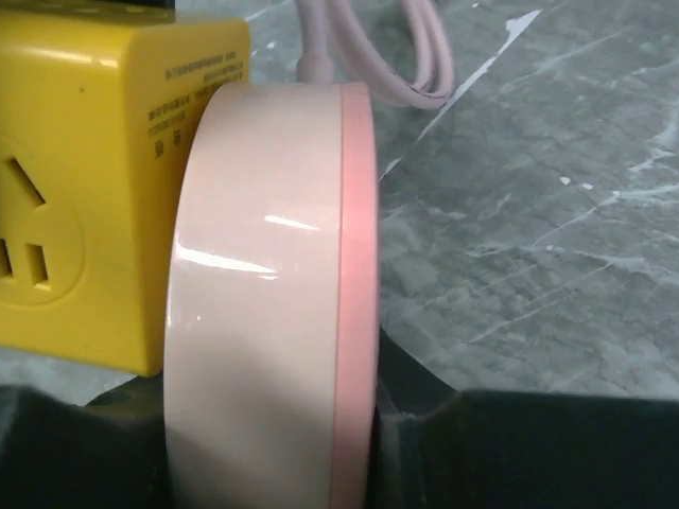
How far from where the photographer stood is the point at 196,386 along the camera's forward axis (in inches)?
2.60

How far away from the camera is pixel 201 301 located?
66 millimetres

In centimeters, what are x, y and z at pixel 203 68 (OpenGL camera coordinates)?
(-2.4, 3.3, -8.0)

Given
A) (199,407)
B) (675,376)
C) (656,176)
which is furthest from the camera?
(656,176)

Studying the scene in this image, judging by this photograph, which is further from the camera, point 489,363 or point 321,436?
point 489,363

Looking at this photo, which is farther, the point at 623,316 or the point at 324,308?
the point at 623,316

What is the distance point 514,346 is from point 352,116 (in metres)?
0.168

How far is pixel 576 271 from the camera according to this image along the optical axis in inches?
8.73

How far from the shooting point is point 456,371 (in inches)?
8.45

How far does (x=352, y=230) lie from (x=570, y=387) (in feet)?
0.602

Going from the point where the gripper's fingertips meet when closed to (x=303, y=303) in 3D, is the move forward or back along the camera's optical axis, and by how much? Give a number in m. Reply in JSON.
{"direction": "back", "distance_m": 0.081}

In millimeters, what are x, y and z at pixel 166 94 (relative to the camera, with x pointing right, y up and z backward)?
(-27, 24, -69)

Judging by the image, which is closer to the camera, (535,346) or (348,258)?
(348,258)

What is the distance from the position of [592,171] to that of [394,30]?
12.9 centimetres

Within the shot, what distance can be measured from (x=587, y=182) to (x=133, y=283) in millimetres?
226

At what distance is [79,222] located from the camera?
0.067 m

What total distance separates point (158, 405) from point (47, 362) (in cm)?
20.7

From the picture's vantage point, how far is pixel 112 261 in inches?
2.72

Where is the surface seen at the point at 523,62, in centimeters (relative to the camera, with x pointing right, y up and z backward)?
(9.7, 10.2, -24.8)

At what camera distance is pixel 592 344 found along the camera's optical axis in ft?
0.702

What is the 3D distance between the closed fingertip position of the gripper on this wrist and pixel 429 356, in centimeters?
9.2

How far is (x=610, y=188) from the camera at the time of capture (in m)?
0.230

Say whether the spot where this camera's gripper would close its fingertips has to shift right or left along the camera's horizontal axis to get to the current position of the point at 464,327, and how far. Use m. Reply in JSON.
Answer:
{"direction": "right", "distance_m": 0.072}

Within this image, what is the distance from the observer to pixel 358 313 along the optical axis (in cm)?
6.8

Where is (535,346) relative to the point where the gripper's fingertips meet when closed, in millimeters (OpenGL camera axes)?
(103, -24, -66)

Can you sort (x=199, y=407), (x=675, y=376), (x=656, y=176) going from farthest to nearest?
(x=656, y=176), (x=675, y=376), (x=199, y=407)

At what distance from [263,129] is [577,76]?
226mm
